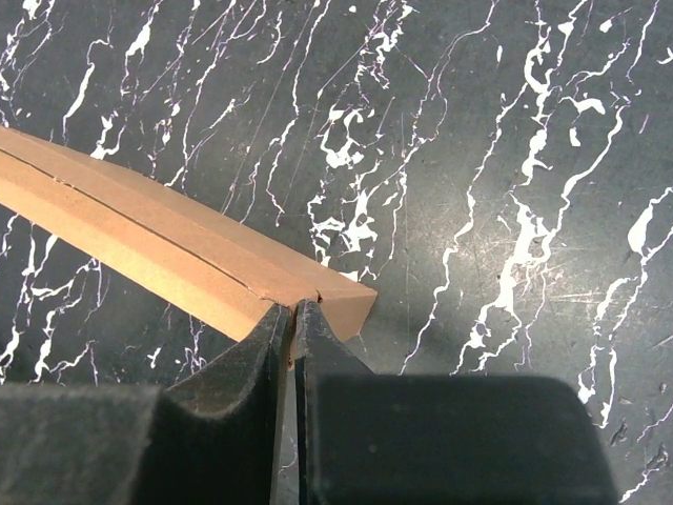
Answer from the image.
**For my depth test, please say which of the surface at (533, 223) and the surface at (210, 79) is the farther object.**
surface at (210, 79)

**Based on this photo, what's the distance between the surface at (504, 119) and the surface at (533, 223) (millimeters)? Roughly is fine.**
66

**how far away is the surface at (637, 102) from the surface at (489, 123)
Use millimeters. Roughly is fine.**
80

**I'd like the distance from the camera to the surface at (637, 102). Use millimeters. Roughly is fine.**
268

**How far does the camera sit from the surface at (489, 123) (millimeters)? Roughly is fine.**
285

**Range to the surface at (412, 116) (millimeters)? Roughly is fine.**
297

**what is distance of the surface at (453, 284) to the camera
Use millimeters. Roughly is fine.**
283

